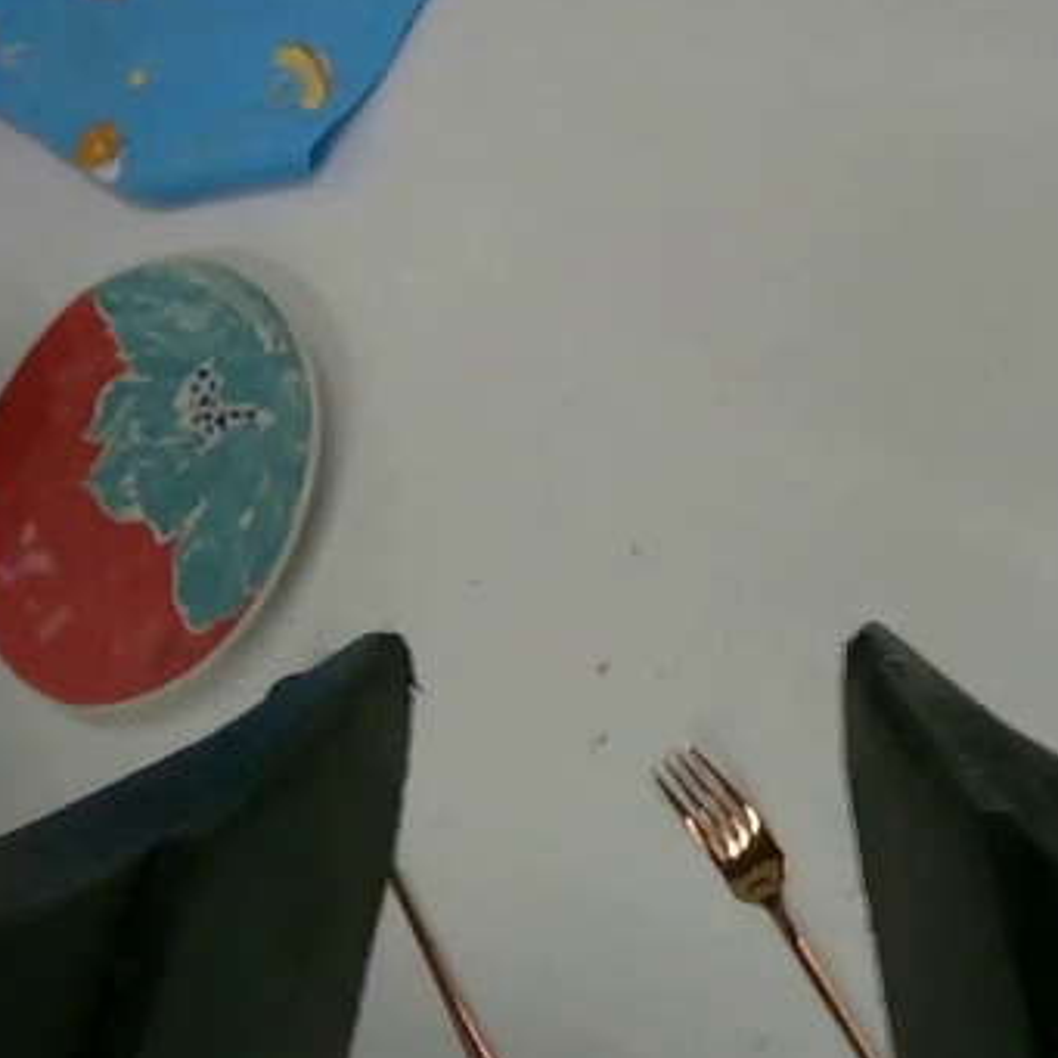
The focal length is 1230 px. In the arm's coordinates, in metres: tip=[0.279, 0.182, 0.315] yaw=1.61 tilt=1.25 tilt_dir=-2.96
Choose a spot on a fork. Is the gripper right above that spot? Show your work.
Fork: pixel (705, 798)
Spot straight below the gripper: (1010, 817)
Error right in the image ≈ -0.106 m
Error up in the image ≈ 0.011 m
Image right, in the arm's axes = (cos(yaw), sin(yaw)) = (cos(1.61), sin(1.61)) = (-0.039, 0.999)
Image up, in the arm's axes = (-sin(yaw), cos(yaw)) = (-0.999, -0.039)
Move = error right · image right + error up · image up = -0.106 · (-0.039, 0.999) + 0.011 · (-0.999, -0.039) = (-0.007, -0.106) m
Target = tip + move = (0.279, 0.182) + (-0.007, -0.106) = (0.272, 0.076) m
Length of the move = √((-0.007)² + (-0.106)²) = 0.106 m
Lined up (within 0.02 m)? 0.106 ≥ 0.02, so no
